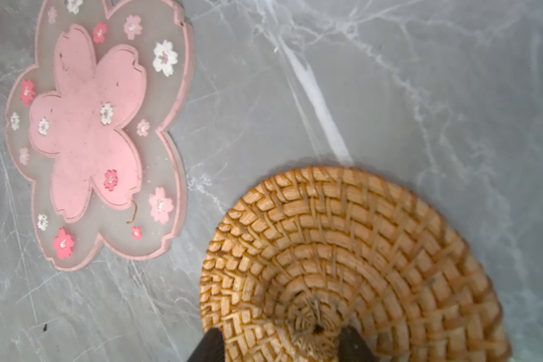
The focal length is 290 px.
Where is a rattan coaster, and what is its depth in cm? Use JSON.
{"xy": [391, 249], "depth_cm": 9.2}
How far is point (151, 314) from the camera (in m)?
0.143
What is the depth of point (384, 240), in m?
0.093
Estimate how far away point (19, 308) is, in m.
0.194
